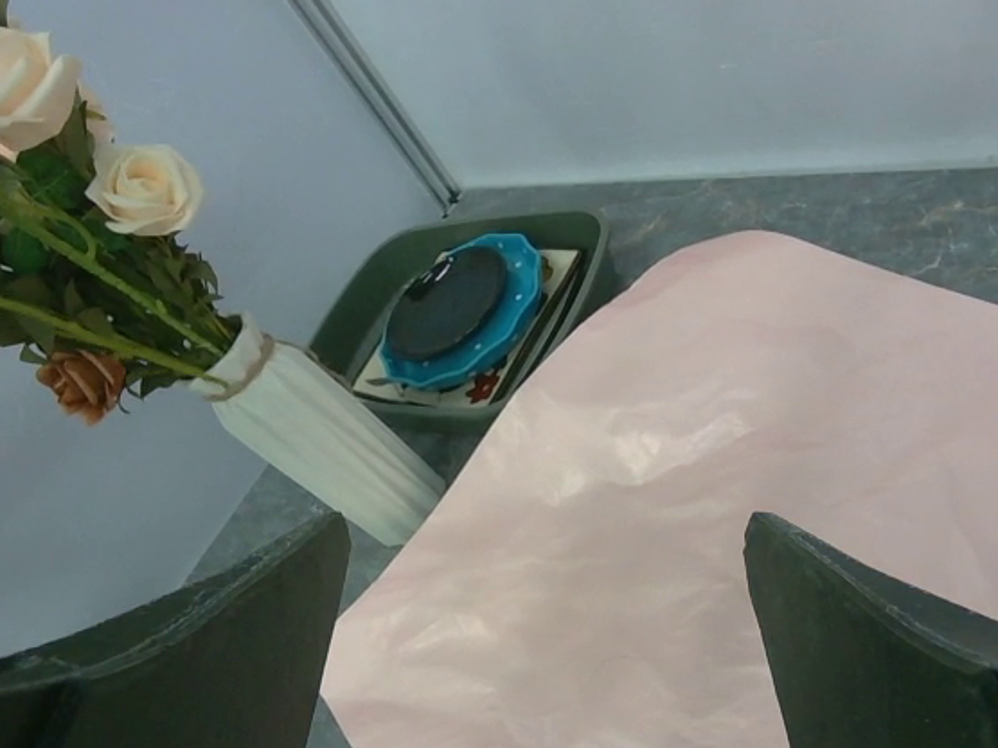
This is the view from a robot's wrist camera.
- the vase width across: 7.9 centimeters
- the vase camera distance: 50.3 centimeters
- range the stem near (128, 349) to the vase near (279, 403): 10.3 centimeters
